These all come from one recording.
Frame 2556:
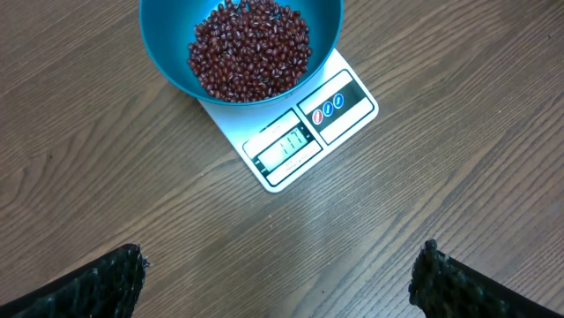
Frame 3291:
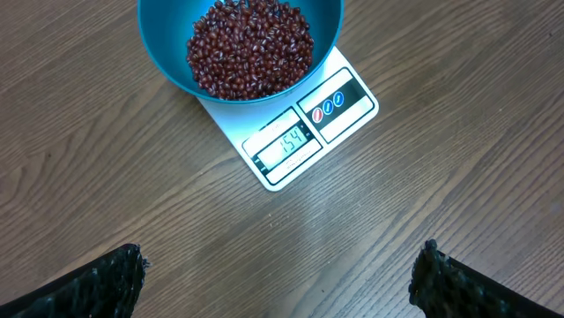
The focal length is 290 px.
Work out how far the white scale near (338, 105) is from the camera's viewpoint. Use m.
0.306

